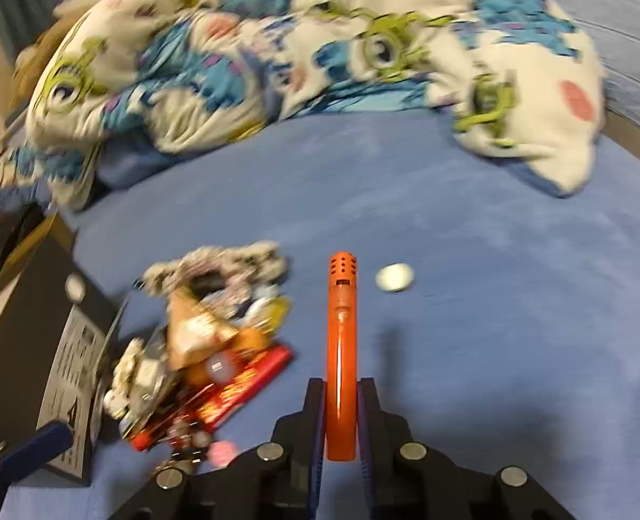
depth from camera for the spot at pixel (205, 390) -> 0.194 m
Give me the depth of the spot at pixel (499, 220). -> 0.236 m
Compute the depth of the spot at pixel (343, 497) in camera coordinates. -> 0.133 m
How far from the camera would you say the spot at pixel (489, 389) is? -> 0.149 m
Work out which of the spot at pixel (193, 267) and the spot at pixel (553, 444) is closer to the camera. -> the spot at pixel (553, 444)
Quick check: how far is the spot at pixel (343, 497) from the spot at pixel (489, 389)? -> 0.096 m
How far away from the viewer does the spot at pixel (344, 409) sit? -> 0.100 m
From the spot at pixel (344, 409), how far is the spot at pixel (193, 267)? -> 0.187 m
